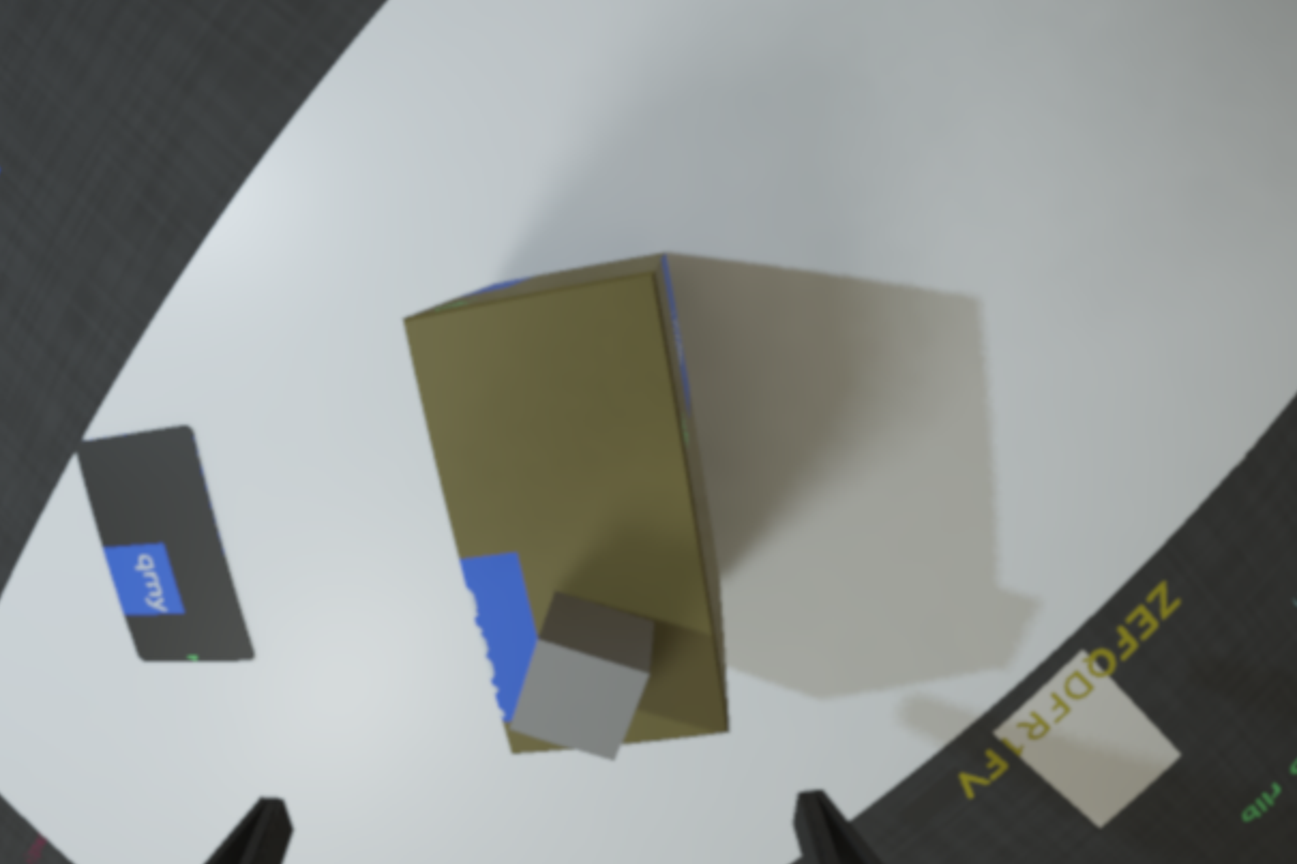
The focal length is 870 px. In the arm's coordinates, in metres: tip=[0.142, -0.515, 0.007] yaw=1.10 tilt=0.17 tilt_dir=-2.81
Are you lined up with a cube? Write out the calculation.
Cube: pixel (584, 676)
Where the gripper would land: (571, 689)
Error right in the image ≈ 0.005 m
Error up in the image ≈ 0.016 m
Image right, in the arm's axes = (cos(yaw), sin(yaw)) = (cos(1.10), sin(1.10)) = (0.454, 0.891)
Image up, in the arm's axes = (-sin(yaw), cos(yaw)) = (-0.891, 0.454)
Move = error right * image right + error up * image up = 0.005 * (0.454, 0.891) + 0.016 * (-0.891, 0.454) = (-0.012, 0.012) m
Target = tip + move = (0.142, -0.515) + (-0.012, 0.012) = (0.130, -0.503) m
Distance to move = sqrt((-0.012)^2 + 0.012^2) = 0.017 m
Lined up (within 0.02 m)? 0.017 < 0.02, so yes
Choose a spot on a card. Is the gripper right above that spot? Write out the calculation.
Card: pixel (164, 545)
Where the gripper would land: (571, 689)
Error right in the image ≈ -0.154 m
Error up in the image ≈ -0.004 m
Image right, in the arm's axes = (cos(yaw), sin(yaw)) = (cos(1.10), sin(1.10)) = (0.454, 0.891)
Image up, in the arm's axes = (-sin(yaw), cos(yaw)) = (-0.891, 0.454)
Move = error right * image right + error up * image up = -0.154 * (0.454, 0.891) + (-0.004) * (-0.891, 0.454) = (-0.066, -0.139) m
Target = tip + move = (0.142, -0.515) + (-0.066, -0.139) = (0.076, -0.654) m
Distance to move = sqrt((-0.066)^2 + (-0.139)^2) = 0.154 m
Lined up (within 0.02 m)? 0.154 >= 0.02, so no
